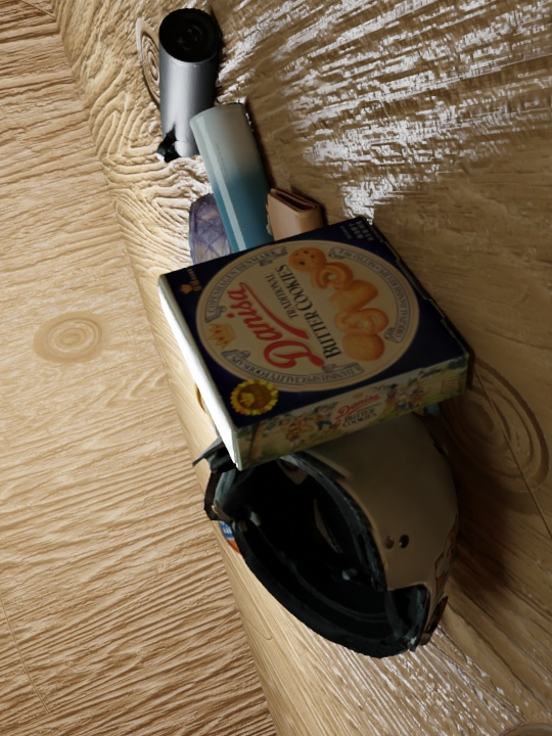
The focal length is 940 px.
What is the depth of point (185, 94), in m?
1.101
